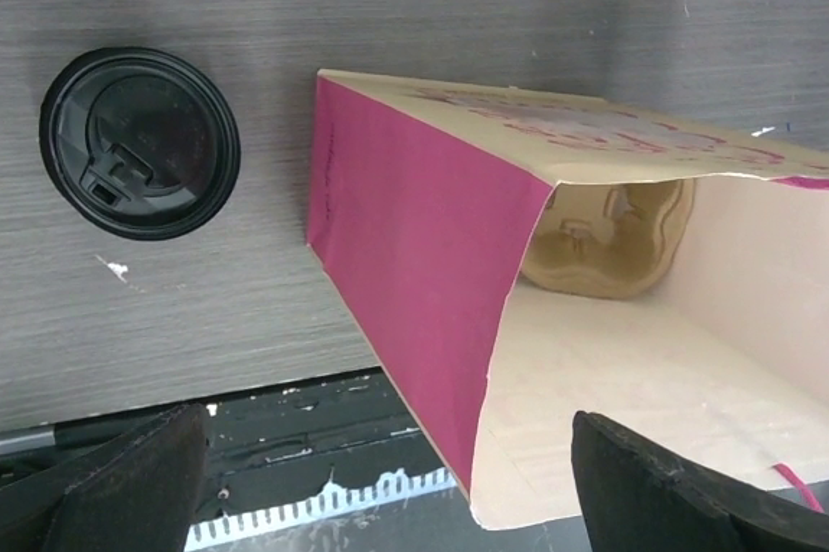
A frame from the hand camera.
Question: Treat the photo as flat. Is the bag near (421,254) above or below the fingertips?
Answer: above

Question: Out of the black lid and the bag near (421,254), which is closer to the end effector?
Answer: bag

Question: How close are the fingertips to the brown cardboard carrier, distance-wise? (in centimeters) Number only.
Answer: 30.6

